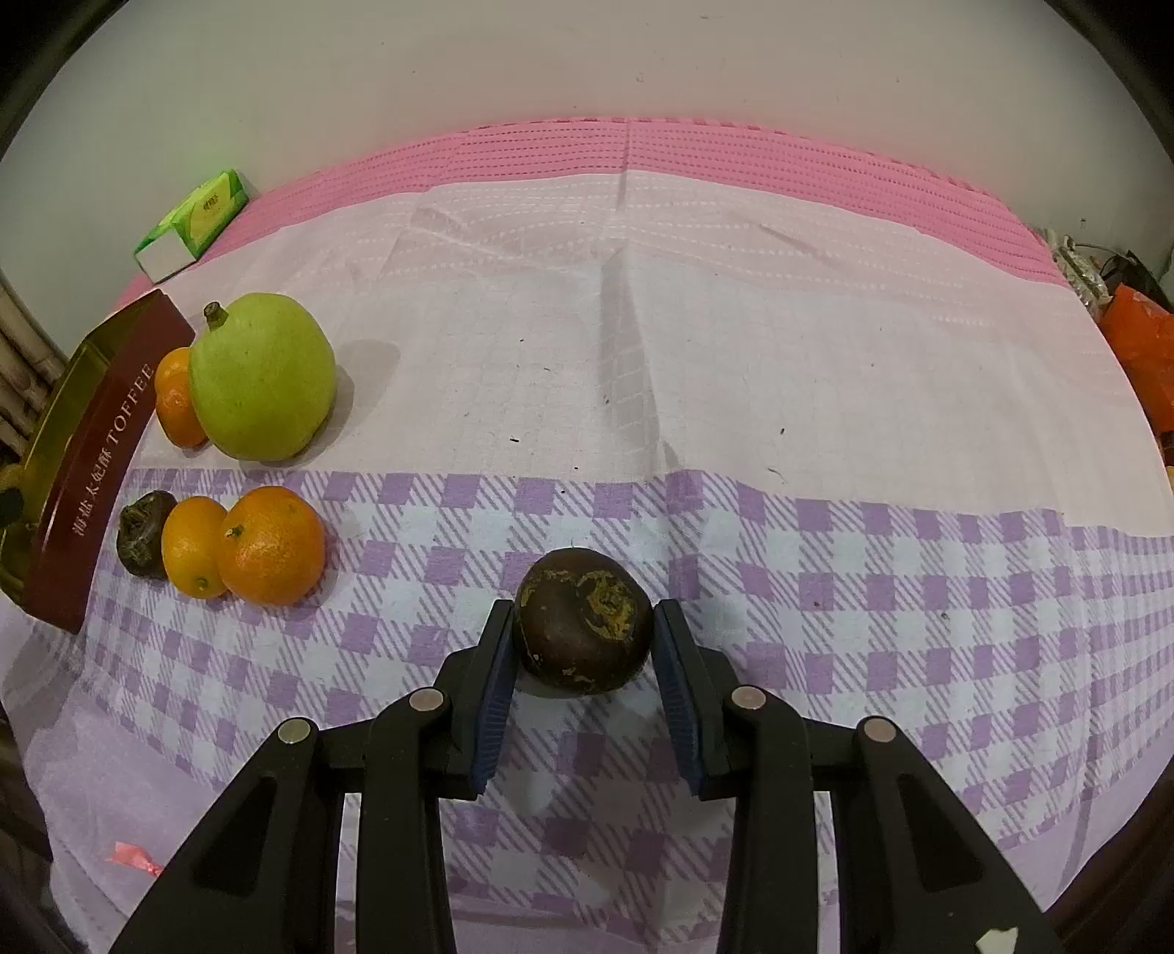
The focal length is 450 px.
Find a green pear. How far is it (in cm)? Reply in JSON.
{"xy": [263, 362], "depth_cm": 12.2}
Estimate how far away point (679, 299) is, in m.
0.175
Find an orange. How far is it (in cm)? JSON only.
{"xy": [271, 555], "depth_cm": 11.0}
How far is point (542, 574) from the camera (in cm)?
10.9
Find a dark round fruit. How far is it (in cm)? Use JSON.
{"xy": [580, 610], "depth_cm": 10.3}
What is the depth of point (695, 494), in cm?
12.5
